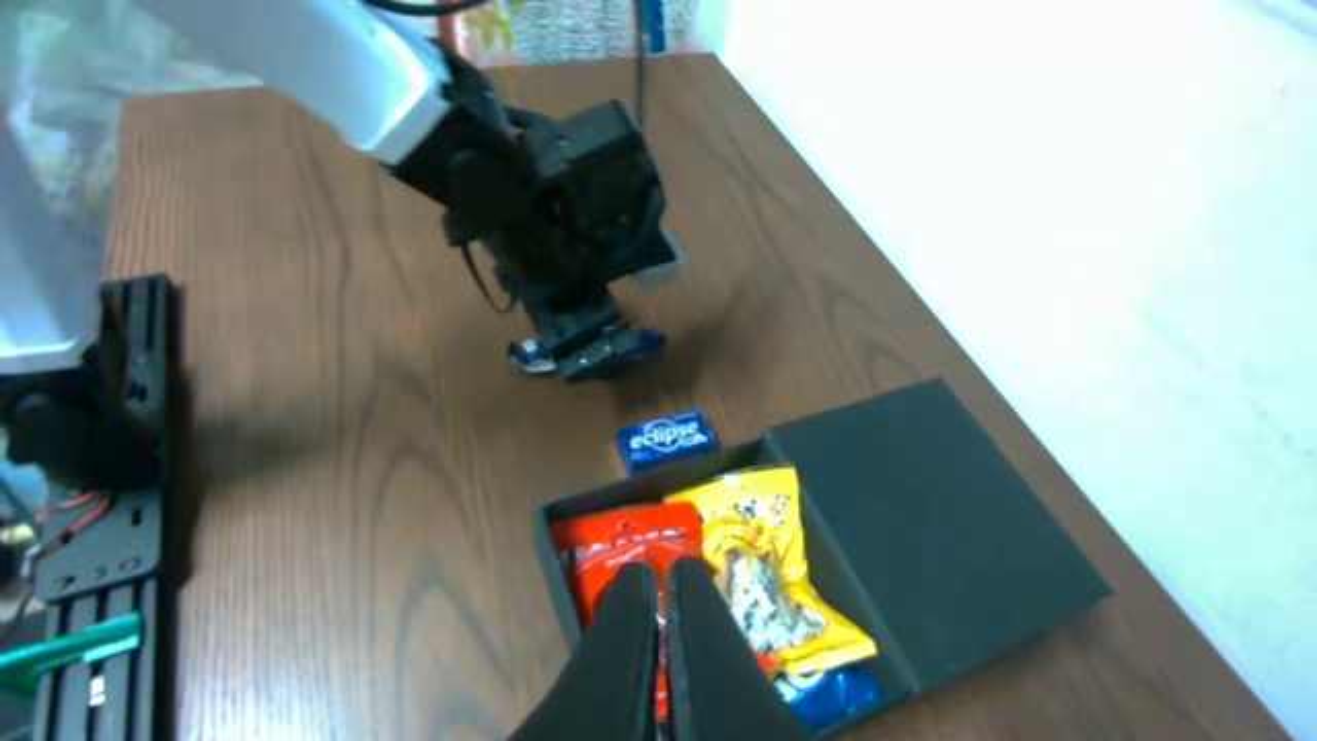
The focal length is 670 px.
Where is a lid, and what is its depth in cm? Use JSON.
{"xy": [976, 575], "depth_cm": 46.0}
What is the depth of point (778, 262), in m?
0.761
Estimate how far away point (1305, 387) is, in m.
0.478
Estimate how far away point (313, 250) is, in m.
0.681
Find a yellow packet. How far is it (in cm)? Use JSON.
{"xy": [797, 630], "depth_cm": 43.8}
